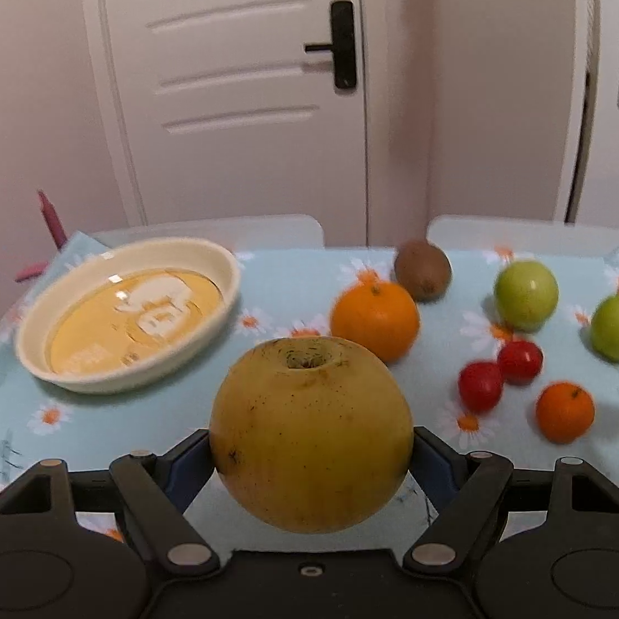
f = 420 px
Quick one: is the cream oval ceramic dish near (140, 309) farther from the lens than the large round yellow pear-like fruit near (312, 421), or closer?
farther

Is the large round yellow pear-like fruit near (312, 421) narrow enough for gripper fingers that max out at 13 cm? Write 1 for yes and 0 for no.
1

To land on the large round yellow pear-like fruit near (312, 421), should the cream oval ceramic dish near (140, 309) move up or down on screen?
down

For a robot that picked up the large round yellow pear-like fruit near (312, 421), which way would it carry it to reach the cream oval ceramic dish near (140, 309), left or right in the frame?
left

